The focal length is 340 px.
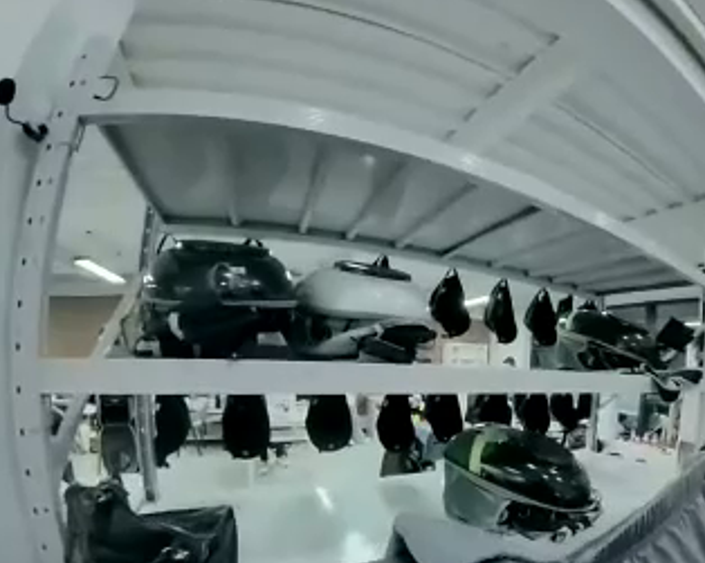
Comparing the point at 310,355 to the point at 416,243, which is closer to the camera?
the point at 310,355

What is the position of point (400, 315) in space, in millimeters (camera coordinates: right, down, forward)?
(92, 63, 657)

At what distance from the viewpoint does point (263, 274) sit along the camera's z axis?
0.657m

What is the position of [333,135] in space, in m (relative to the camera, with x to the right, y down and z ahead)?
(-0.037, -0.252, 0.605)

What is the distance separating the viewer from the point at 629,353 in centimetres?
85.1

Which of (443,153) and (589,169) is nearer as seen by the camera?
(443,153)

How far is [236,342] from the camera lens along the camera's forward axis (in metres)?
0.552

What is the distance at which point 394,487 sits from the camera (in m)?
0.971

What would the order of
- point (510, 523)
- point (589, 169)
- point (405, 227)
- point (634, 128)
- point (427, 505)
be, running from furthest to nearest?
point (589, 169)
point (634, 128)
point (405, 227)
point (427, 505)
point (510, 523)

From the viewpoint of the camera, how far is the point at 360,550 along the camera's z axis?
0.603 metres

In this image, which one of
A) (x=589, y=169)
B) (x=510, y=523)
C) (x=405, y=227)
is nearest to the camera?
(x=510, y=523)

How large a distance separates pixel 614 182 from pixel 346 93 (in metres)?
1.969

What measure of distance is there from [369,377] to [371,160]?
433 mm

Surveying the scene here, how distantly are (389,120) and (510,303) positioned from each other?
4.524 feet

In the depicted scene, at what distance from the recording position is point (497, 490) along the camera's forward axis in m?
0.667

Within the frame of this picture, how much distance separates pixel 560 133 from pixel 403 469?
7.023 ft

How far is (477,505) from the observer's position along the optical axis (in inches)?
26.55

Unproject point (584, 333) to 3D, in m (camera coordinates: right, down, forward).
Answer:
(0.816, 0.145, 1.016)

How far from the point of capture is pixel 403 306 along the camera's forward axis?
67.7 cm

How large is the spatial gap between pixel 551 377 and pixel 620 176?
2.320 m

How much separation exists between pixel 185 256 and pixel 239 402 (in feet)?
1.943

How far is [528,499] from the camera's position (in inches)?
24.57

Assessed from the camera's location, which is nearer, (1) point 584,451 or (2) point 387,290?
(2) point 387,290
